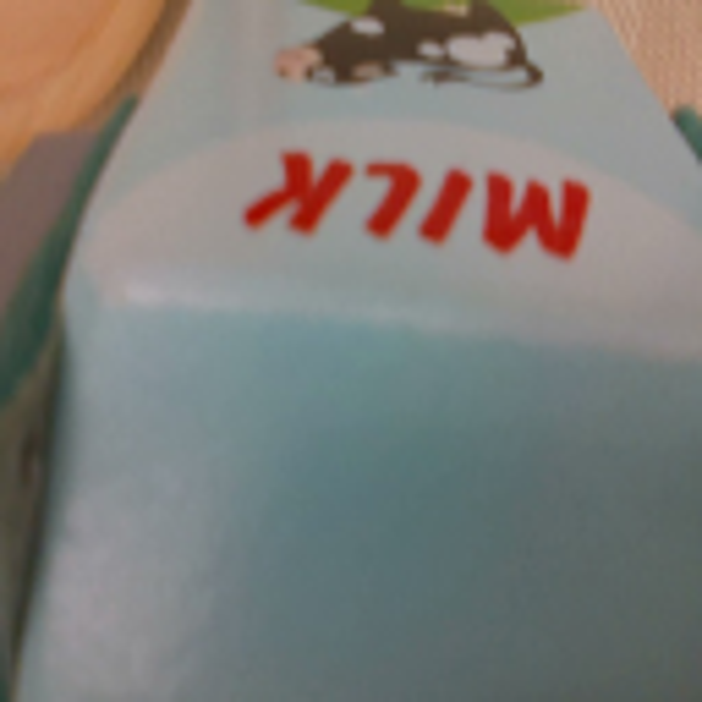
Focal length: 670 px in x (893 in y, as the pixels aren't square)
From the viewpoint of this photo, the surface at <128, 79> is 152 mm away.
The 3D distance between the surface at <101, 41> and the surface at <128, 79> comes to 8 mm.
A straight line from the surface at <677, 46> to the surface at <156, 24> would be 115 mm long.
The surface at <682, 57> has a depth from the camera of 150 mm.
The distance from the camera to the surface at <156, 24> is 147 mm.
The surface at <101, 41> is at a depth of 148 mm.
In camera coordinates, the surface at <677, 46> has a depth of 149 mm.
